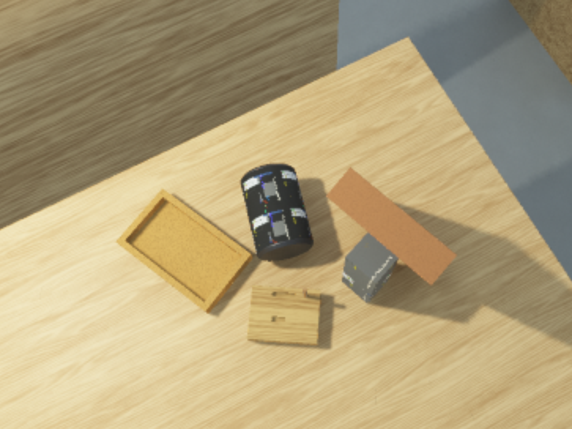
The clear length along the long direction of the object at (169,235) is 13.4 cm.
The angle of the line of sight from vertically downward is 18°.
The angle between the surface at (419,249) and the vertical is 74°.
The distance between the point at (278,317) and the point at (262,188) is 16.3 cm.
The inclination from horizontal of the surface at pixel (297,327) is 0°.
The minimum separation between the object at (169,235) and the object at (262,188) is 1.0 cm.
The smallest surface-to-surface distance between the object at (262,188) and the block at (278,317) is 3.2 cm.
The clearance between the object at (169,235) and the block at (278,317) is 2.7 cm.
